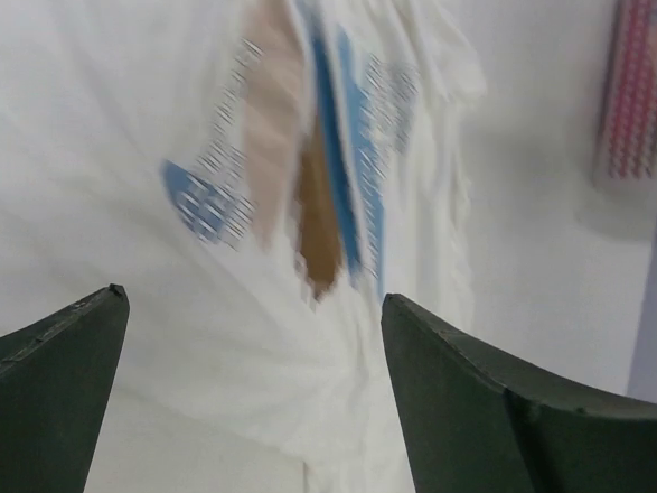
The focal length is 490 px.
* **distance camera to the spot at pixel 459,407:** 0.093 m
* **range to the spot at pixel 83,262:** 0.255 m
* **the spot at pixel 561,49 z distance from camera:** 0.501 m
